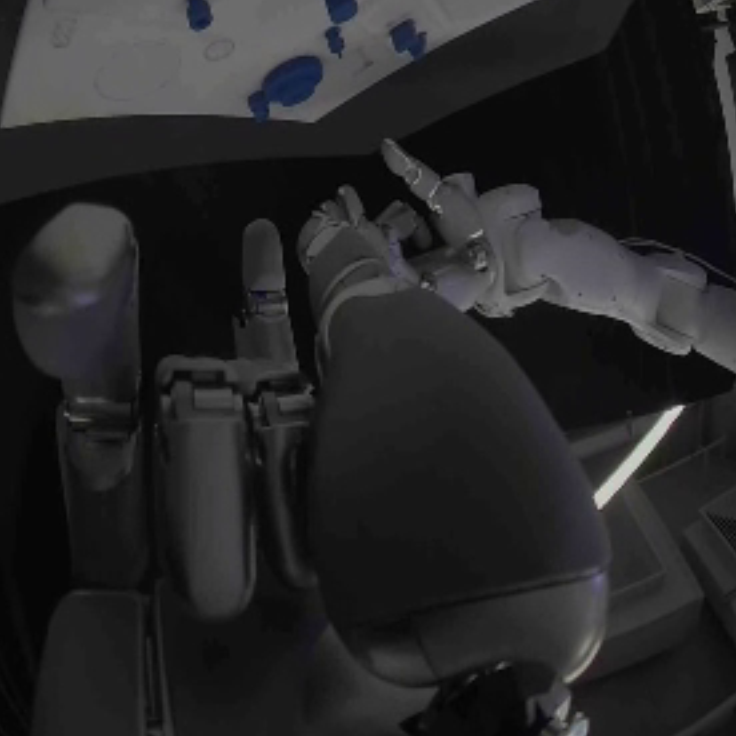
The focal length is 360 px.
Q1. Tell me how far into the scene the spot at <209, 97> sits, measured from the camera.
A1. 26.0 centimetres

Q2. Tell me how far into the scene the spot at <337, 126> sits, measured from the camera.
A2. 51.4 centimetres

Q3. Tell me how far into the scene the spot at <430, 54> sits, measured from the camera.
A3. 36.5 centimetres

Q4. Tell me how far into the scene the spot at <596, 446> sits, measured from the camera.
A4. 246.2 centimetres

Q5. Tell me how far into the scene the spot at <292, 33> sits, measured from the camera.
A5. 22.0 centimetres

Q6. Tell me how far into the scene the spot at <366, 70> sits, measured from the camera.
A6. 34.5 centimetres

